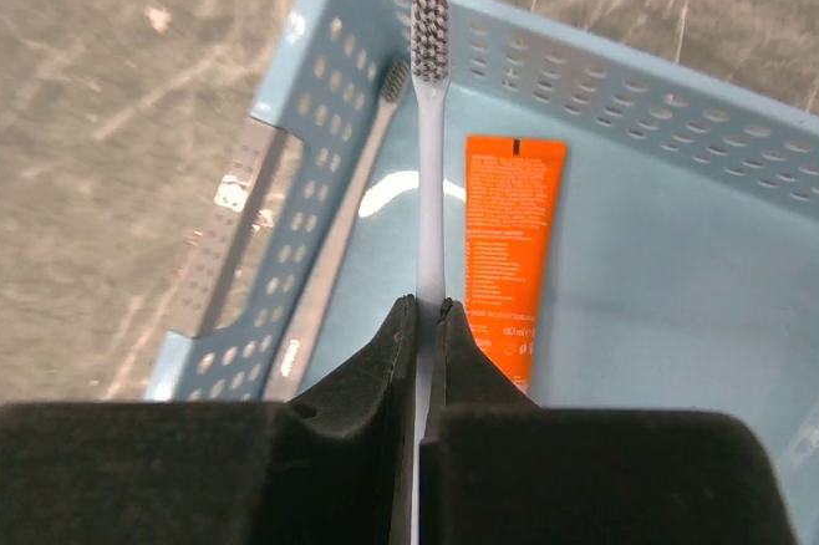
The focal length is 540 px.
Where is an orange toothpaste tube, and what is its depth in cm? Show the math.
Pixel: (513, 164)
Edges: (467, 255), (544, 266)
Apparent size = √((544 - 467)² + (266 - 255)²) = 78 px
True size ≈ 3.5 cm
Distance = focal length × true size / apparent size = 540 × 3.5 / 78 = 24.2 cm
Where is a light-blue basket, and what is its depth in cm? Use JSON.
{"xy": [758, 276], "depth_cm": 25.0}
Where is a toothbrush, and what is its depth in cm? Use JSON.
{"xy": [304, 327], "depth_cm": 26.3}
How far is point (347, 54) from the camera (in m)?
0.211
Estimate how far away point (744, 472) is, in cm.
3.1
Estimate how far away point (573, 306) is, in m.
0.256
